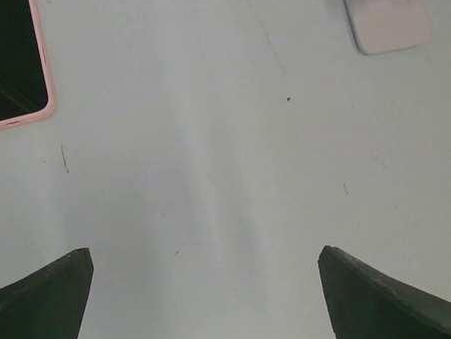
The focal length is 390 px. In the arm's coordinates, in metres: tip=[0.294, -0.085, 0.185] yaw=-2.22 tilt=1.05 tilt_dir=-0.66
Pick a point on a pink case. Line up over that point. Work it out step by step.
Pink case: pixel (49, 109)
Going straight down, the gripper lands at: (205, 265)
Gap right in the image ~ -0.129 m
Gap up in the image ~ 0.130 m
Image right, in the arm's axes = (cos(yaw), sin(yaw)) = (cos(-2.22), sin(-2.22)) = (-0.605, -0.797)
Image up, in the arm's axes = (-sin(yaw), cos(yaw)) = (0.797, -0.605)
Move = gap right * image right + gap up * image up = -0.129 * (-0.605, -0.797) + 0.130 * (0.797, -0.605) = (0.182, 0.024) m
Goal = tip + move = (0.294, -0.085) + (0.182, 0.024) = (0.476, -0.061) m
Length of the move = sqrt(0.182**2 + 0.024**2) = 0.184 m
Lined up before the move (within 0.02 m)? 0.184 >= 0.02, so no
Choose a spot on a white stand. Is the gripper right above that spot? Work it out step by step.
White stand: pixel (386, 9)
Going straight down, the gripper lands at: (205, 265)
Gap right in the image ~ 0.165 m
Gap up in the image ~ 0.226 m
Image right, in the arm's axes = (cos(yaw), sin(yaw)) = (cos(-2.22), sin(-2.22)) = (-0.605, -0.797)
Image up, in the arm's axes = (-sin(yaw), cos(yaw)) = (0.797, -0.605)
Move = gap right * image right + gap up * image up = 0.165 * (-0.605, -0.797) + 0.226 * (0.797, -0.605) = (0.080, -0.268) m
Goal = tip + move = (0.294, -0.085) + (0.080, -0.268) = (0.374, -0.353) m
Length of the move = sqrt(0.080**2 + (-0.268)**2) = 0.280 m
Lined up (within 0.02 m)? 0.280 >= 0.02, so no
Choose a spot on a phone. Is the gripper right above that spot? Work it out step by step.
Phone: pixel (4, 83)
Going straight down, the gripper lands at: (205, 265)
Gap right in the image ~ -0.166 m
Gap up in the image ~ 0.150 m
Image right, in the arm's axes = (cos(yaw), sin(yaw)) = (cos(-2.22), sin(-2.22)) = (-0.605, -0.797)
Image up, in the arm's axes = (-sin(yaw), cos(yaw)) = (0.797, -0.605)
Move = gap right * image right + gap up * image up = -0.166 * (-0.605, -0.797) + 0.150 * (0.797, -0.605) = (0.220, 0.042) m
Goal = tip + move = (0.294, -0.085) + (0.220, 0.042) = (0.514, -0.043) m
Length of the move = sqrt(0.220**2 + 0.042**2) = 0.224 m
Lined up (within 0.02 m)? 0.224 >= 0.02, so no
